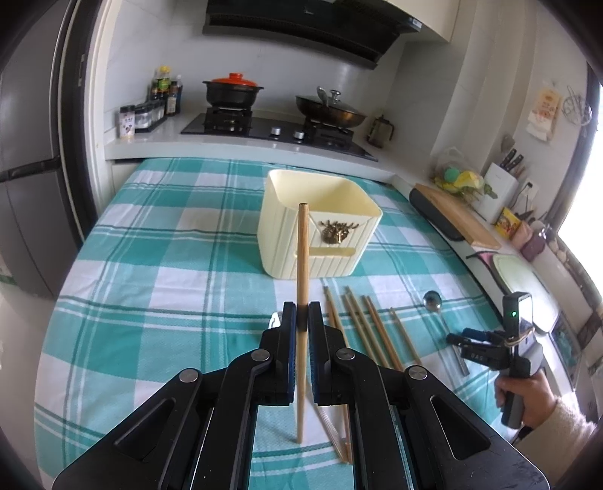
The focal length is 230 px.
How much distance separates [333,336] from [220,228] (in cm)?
36.4

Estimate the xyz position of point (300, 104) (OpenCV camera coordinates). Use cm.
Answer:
(0.6, -60.1, 83.0)

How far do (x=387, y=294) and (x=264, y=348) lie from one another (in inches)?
13.71

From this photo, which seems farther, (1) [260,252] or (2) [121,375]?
(1) [260,252]

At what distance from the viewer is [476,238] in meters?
0.509

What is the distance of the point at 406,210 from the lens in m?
0.702

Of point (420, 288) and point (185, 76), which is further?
point (185, 76)

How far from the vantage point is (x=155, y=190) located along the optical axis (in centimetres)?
45.5

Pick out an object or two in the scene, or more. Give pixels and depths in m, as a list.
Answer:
- chopstick [303, 264]: 0.129 m

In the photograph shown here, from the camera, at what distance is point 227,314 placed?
11.16 inches

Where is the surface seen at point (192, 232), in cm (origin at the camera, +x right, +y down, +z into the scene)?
(-18.9, -3.0, 38.2)

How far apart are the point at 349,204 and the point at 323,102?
546 millimetres

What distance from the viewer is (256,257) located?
37.8 cm

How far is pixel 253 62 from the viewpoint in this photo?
33.99 inches

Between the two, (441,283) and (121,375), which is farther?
(441,283)

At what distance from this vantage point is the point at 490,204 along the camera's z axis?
29.43 inches

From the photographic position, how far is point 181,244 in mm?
353

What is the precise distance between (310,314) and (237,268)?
0.854ft
